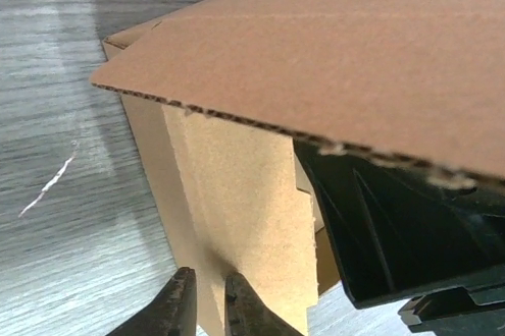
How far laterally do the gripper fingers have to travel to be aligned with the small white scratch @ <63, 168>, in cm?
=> Approximately 4.5 cm left.
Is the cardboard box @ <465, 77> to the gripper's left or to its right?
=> Pretty sure it's right.
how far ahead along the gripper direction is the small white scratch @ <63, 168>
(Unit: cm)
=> Looks like 1.9 cm.
